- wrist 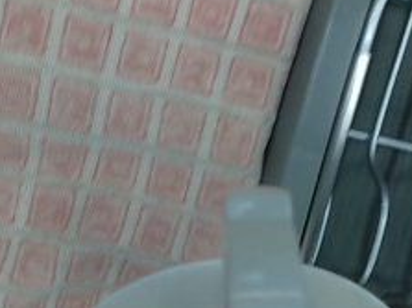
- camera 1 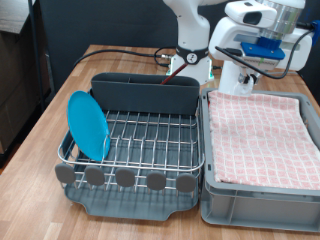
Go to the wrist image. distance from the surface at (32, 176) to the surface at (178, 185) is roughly 5.8 cm
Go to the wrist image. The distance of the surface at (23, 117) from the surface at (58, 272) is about 6.5 cm.
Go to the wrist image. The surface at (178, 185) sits 23.4 cm from the camera.
